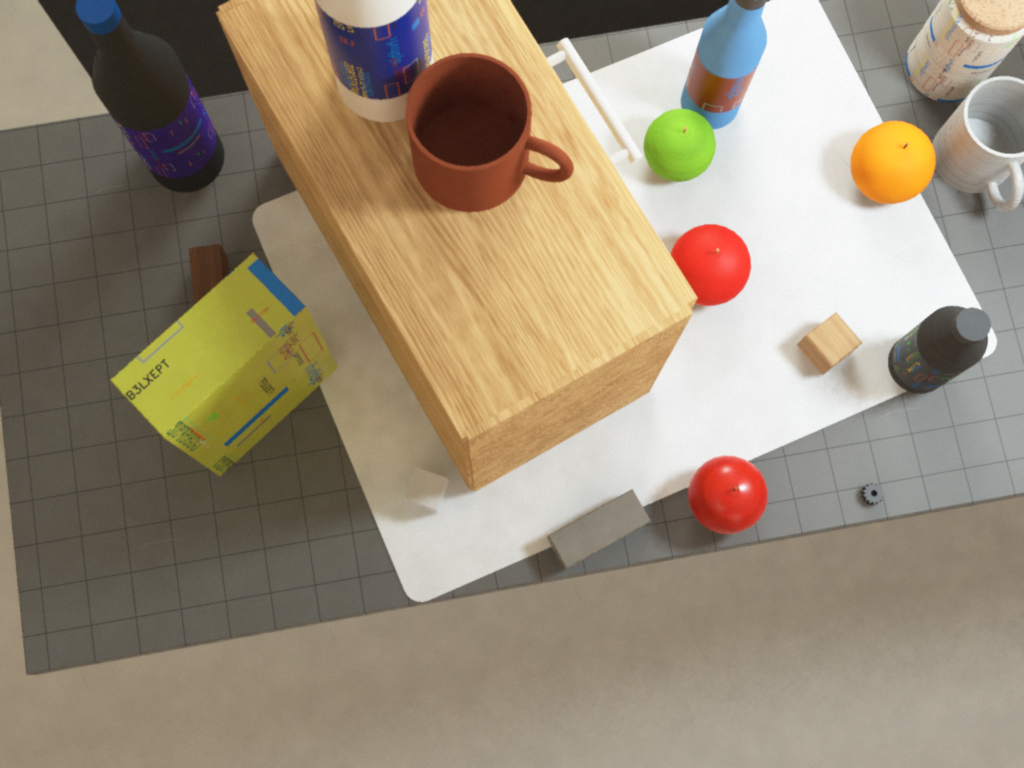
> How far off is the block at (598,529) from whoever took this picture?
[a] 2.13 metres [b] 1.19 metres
b
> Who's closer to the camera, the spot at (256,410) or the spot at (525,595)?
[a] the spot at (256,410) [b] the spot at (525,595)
a
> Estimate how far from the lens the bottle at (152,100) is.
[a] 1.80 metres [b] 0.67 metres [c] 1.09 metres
c
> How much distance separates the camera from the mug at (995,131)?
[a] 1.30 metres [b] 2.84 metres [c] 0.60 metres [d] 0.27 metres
a
